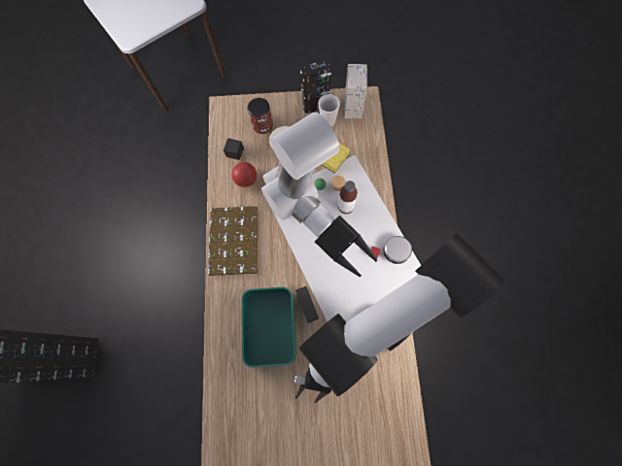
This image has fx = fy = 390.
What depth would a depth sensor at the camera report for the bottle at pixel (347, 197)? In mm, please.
1148 millimeters
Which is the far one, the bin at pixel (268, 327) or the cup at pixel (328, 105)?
The cup
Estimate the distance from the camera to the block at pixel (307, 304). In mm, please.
1146 millimeters
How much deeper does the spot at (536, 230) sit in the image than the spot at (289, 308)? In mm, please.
712 millimeters
